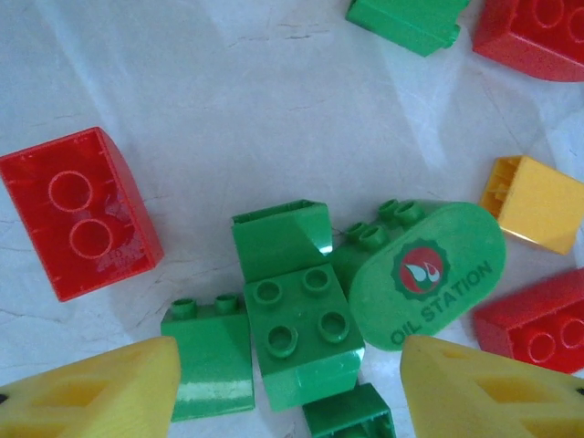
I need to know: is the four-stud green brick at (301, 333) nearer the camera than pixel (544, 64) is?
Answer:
yes
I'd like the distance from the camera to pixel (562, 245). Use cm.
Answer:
15.2 cm.
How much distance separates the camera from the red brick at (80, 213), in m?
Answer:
I'd say 0.114 m.
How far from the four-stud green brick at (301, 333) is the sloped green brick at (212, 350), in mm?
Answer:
About 41 mm.
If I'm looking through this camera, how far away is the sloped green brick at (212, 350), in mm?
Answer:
130 mm from the camera.
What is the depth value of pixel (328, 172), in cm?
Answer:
Roughly 14.7 cm from the viewpoint.
